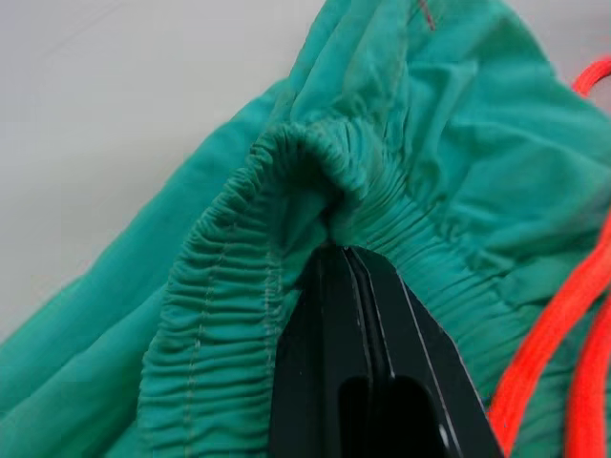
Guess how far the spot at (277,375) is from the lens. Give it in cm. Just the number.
6.1
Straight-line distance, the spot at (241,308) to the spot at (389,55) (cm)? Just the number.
7.8
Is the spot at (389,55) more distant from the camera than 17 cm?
No.
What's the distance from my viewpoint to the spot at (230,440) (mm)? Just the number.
68
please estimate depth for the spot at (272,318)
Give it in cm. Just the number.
8.0
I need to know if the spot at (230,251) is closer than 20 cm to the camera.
Yes.
